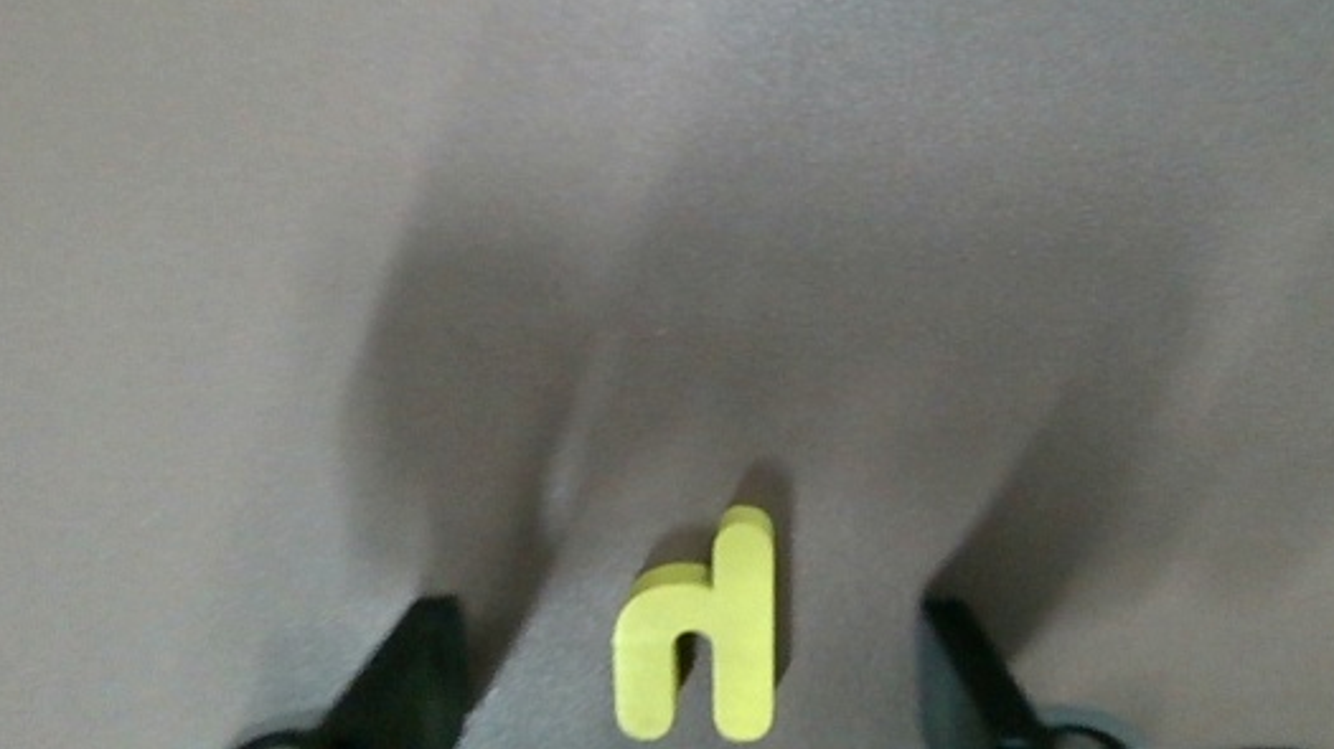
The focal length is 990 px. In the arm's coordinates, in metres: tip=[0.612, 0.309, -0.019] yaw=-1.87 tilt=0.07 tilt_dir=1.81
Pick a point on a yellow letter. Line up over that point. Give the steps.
Yellow letter: pixel (727, 600)
Going straight down, the gripper lands at: (692, 626)
Error right in the image: about 0.008 m
Error up in the image: about 0.017 m
Image right, in the arm's axes = (cos(yaw), sin(yaw)) = (cos(-1.87), sin(-1.87)) = (-0.295, -0.956)
Image up, in the arm's axes = (-sin(yaw), cos(yaw)) = (0.956, -0.295)
Move = error right * image right + error up * image up = 0.008 * (-0.295, -0.956) + 0.017 * (0.956, -0.295) = (0.014, -0.013) m
Goal = tip + move = (0.612, 0.309) + (0.014, -0.013) = (0.626, 0.296) m
Length of the move = sqrt(0.014^2 + (-0.013)^2) = 0.019 m
Lined up before moving (within 0.02 m)? 0.019 < 0.02, so yes
